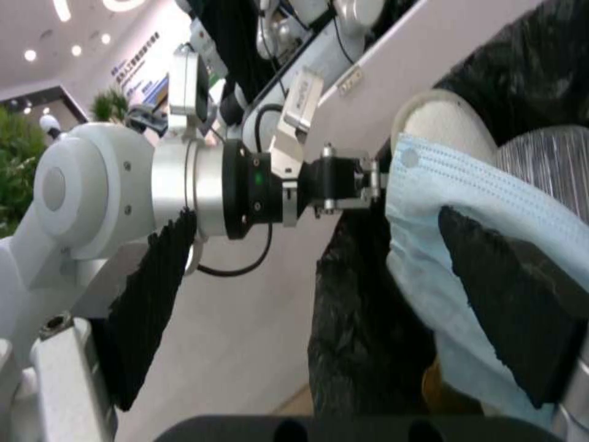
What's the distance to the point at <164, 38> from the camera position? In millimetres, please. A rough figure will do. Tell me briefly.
4947mm or so.

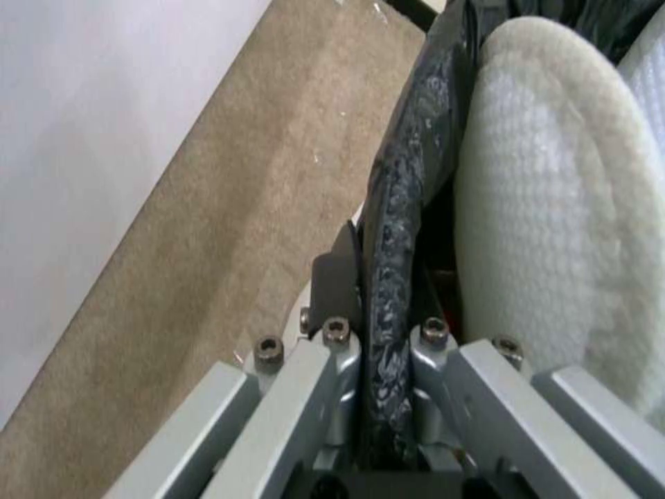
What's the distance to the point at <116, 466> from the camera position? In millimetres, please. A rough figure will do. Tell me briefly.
390mm or so.

